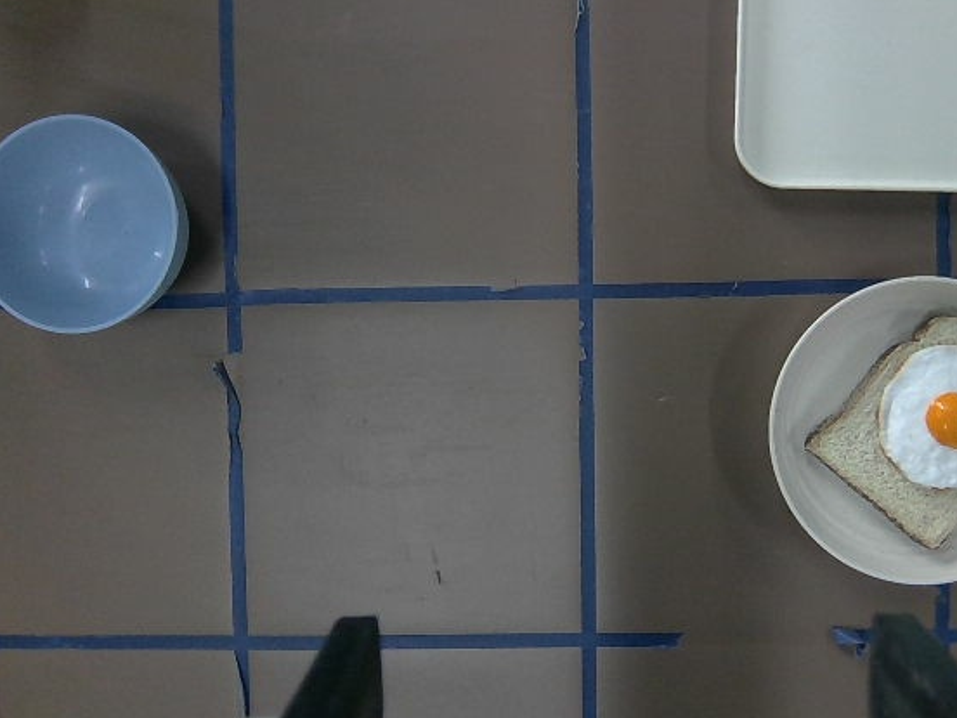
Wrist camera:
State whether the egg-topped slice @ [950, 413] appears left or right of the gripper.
right
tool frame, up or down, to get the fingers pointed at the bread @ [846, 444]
The gripper should go down.
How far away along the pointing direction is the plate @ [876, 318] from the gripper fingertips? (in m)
About 0.375 m, forward only.
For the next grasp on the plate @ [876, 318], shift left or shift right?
Right, I think.
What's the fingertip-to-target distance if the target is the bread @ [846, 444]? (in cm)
Close to 40.2 cm.
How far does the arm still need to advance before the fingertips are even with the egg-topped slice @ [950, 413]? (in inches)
13.7 in or so.
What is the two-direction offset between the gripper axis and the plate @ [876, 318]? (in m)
It's 0.195 m to the right and 0.035 m up.
